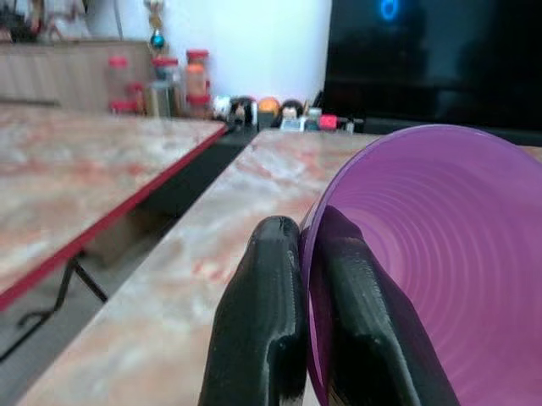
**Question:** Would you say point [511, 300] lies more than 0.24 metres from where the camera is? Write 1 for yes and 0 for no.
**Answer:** 0

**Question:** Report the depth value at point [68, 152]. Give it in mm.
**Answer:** 692 millimetres

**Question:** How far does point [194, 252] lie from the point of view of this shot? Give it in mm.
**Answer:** 388 millimetres

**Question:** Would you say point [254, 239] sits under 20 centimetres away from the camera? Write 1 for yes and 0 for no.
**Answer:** 1

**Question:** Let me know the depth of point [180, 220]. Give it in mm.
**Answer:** 454 millimetres

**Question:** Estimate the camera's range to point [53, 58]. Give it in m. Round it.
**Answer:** 1.11 metres

